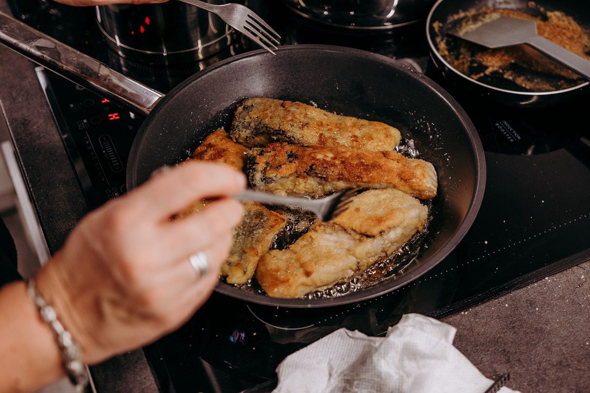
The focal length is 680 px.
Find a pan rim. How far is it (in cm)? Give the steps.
Location: (380, 286)
Edge pixels: (132, 147), (481, 200)
Apparent size = sqrt((481 - 132)^2 + (200 - 147)^2) = 353 px
True size ≈ 26.1 cm
Depth = focal length * true size / apparent size = 680 * 26.1 / 353 = 50.3 cm
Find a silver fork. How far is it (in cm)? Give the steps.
Location: (303, 202)
Edge pixels: (233, 197), (351, 201)
Apparent size = sqrt((351 - 233)^2 + (201 - 197)^2) = 118 px
True size ≈ 8.8 cm
Depth = focal length * true size / apparent size = 680 * 8.8 / 118 = 50.7 cm
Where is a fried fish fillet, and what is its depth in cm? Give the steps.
Location: (337, 170)
Edge pixels: (247, 165), (434, 175)
Apparent size = sqrt((434 - 247)^2 + (175 - 165)^2) = 187 px
True size ≈ 16.2 cm
Depth = focal length * true size / apparent size = 680 * 16.2 / 187 = 58.9 cm
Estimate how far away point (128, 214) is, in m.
0.364
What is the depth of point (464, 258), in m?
0.549
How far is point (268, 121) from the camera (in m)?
0.612
